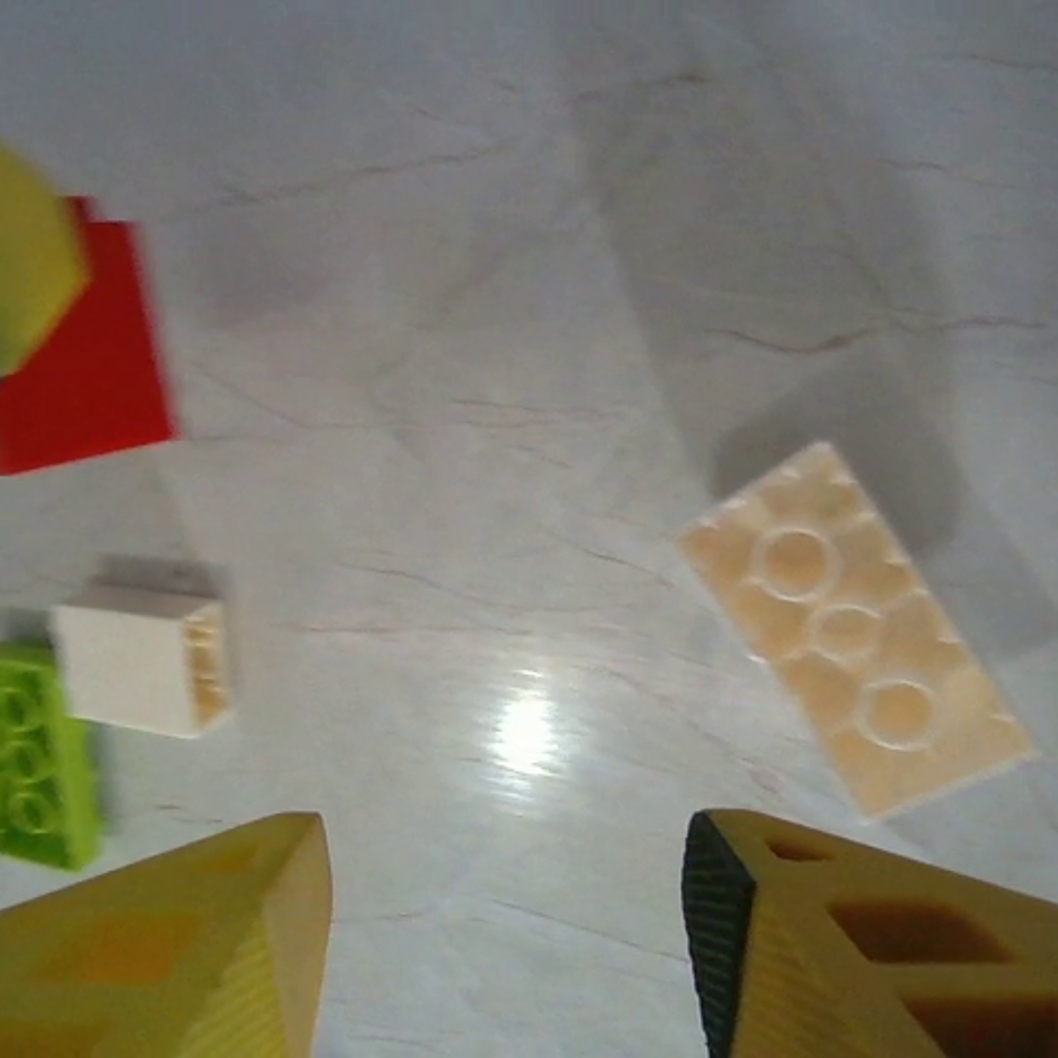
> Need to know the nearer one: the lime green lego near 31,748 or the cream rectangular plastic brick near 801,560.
The cream rectangular plastic brick
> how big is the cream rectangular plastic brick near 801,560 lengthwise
63 millimeters
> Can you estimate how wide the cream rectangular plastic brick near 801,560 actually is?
29 millimeters
